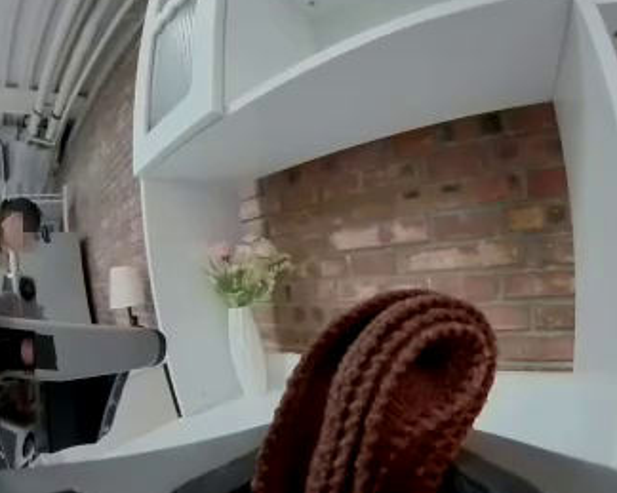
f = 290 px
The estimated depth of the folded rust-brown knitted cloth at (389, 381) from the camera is 55 millimetres.
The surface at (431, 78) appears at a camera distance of 311 millimetres.
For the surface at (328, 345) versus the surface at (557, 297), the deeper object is the surface at (557, 297).
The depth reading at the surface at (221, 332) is 663 millimetres.
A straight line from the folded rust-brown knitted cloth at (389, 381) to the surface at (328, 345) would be 18 millimetres long.
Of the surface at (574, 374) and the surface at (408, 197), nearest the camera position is the surface at (574, 374).
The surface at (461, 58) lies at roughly 264 millimetres from the camera.
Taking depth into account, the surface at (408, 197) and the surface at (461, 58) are 306 millimetres apart.
